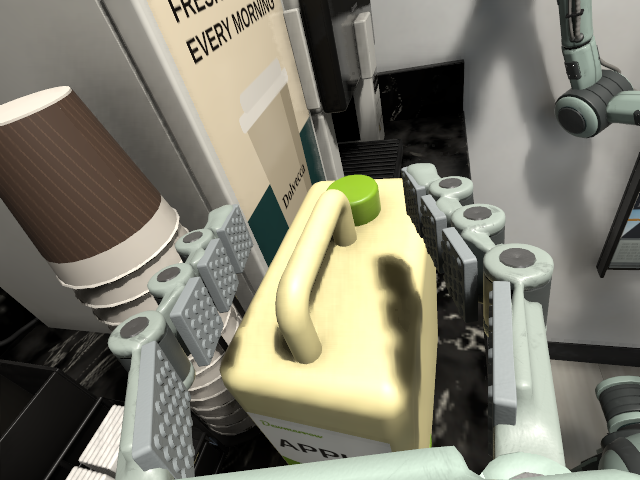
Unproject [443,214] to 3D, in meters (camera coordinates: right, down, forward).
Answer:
(0.038, -0.008, 0.113)

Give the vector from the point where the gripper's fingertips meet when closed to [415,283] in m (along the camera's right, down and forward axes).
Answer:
(0.048, 0.029, 0.039)

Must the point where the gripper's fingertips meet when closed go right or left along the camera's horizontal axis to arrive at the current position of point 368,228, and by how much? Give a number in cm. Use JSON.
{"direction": "right", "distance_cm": 2.9}

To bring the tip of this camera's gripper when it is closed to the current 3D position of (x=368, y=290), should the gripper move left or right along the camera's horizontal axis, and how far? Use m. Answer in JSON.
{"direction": "right", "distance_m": 0.024}

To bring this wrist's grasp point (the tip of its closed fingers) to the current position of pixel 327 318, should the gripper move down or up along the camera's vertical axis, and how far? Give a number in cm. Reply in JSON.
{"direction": "down", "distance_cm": 4.5}

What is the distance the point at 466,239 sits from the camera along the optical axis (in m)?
0.100

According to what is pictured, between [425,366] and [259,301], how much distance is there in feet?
0.355

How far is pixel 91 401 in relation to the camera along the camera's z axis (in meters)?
0.309

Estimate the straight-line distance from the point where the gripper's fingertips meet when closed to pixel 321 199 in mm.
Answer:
39

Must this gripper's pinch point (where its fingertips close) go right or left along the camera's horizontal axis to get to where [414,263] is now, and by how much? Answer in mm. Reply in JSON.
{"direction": "right", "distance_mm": 50}

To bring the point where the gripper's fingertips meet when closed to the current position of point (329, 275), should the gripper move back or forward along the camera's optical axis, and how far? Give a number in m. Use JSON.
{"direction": "forward", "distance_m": 0.052}

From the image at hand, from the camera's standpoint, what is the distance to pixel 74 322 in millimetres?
494

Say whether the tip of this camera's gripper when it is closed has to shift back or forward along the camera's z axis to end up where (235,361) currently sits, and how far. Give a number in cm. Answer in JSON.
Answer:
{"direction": "forward", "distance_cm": 2.4}

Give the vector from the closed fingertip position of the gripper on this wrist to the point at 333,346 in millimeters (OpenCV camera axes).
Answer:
(5, 55, 17)

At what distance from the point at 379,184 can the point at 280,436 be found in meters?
0.171

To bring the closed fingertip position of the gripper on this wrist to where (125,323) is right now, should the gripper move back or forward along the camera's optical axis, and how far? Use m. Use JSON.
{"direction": "back", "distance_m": 0.049}

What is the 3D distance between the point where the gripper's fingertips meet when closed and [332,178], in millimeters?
354

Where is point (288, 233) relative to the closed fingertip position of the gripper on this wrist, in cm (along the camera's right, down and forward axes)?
(-2.2, 0.2, 9.1)

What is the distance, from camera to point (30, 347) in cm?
50.7

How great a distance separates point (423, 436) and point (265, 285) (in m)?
0.132
